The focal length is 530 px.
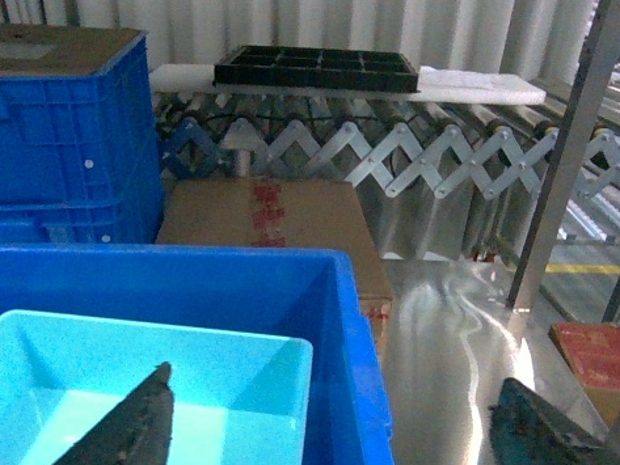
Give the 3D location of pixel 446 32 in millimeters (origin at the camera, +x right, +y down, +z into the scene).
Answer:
(426, -630, 1721)

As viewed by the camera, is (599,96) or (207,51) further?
(207,51)

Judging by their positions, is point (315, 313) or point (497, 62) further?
point (497, 62)

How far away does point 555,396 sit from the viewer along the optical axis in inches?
35.47

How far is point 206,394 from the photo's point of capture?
0.542m

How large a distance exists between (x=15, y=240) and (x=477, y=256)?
1714 millimetres

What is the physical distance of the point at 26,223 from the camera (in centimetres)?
66.6

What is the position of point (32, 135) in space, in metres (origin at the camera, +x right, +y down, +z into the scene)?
(-0.343, -0.119, 0.635)

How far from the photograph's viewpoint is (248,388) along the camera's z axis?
1.753 ft

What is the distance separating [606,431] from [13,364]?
0.861 m

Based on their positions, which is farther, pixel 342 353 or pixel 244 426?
pixel 244 426

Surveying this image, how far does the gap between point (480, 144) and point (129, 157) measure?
0.787m

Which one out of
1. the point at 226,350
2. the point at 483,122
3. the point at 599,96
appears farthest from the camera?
the point at 483,122

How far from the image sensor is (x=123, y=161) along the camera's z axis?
73.2cm

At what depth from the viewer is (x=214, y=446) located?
1.662 feet

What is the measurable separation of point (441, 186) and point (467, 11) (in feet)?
2.545

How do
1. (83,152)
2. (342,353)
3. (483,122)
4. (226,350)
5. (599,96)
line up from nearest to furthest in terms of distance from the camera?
(342,353), (226,350), (83,152), (599,96), (483,122)

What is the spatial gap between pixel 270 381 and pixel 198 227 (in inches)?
18.62

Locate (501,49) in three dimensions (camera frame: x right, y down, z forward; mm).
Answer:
(602, -579, 1735)

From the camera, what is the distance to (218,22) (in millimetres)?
1733

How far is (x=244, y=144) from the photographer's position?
1.139 m

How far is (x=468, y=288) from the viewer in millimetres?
1147

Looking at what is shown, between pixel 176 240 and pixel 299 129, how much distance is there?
411 millimetres
